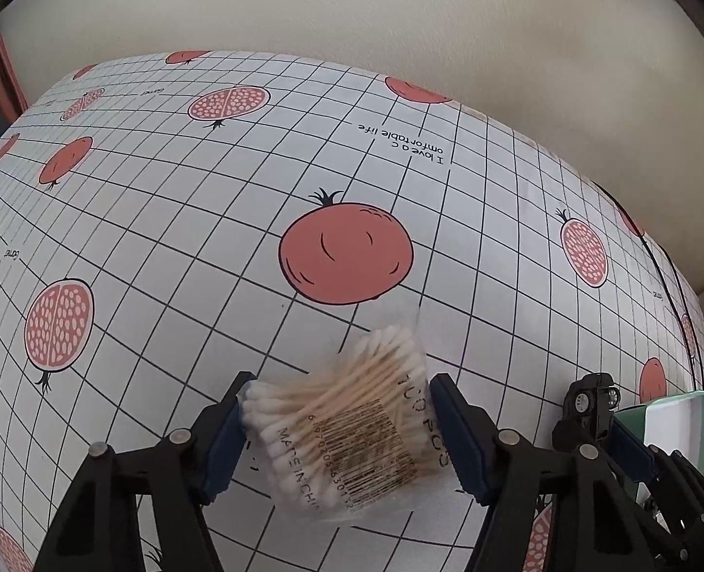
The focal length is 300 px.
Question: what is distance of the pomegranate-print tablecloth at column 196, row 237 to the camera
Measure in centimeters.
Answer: It's about 14.7 centimeters away.

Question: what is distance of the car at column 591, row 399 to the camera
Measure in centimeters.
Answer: It's about 10.9 centimeters away.

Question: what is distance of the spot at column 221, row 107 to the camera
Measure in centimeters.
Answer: It's about 20.1 centimeters away.

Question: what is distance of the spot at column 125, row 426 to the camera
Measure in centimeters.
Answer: It's about 10.0 centimeters away.

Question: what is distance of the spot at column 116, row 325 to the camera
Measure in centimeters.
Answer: It's about 12.0 centimeters away.

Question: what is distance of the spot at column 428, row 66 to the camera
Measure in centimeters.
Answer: It's about 28.3 centimeters away.

